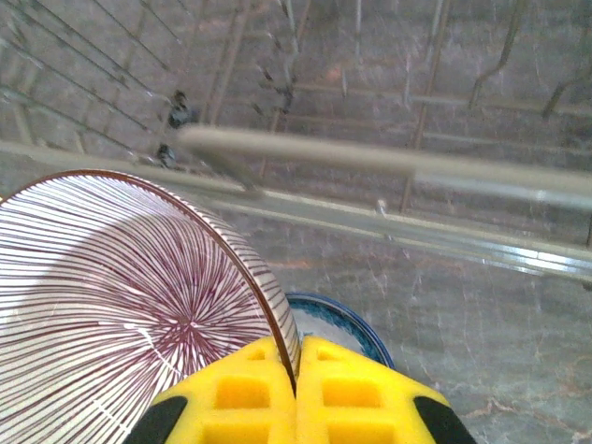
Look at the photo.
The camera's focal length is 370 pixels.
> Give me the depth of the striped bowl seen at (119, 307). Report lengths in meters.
Approximately 0.14 meters
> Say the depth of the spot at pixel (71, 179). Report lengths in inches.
Approximately 4 inches
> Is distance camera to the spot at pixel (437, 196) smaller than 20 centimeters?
No
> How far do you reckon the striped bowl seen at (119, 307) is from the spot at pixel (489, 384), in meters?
Approximately 0.23 meters
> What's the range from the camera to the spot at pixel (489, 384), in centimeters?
Approximately 24 centimeters
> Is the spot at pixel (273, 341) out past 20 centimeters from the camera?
No
